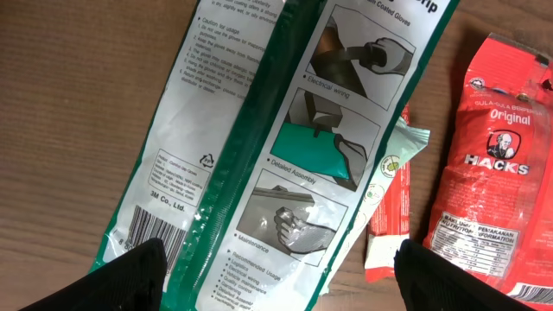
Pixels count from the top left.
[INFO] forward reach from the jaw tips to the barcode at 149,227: 2.2 in
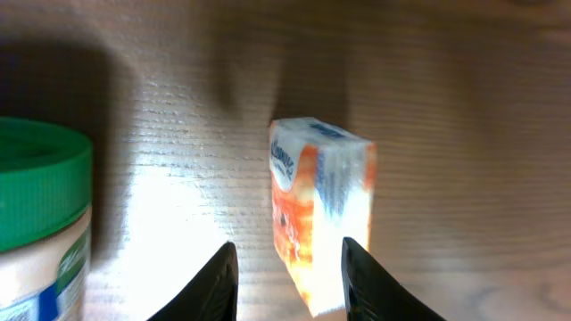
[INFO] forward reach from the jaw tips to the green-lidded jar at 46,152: 0.7 in
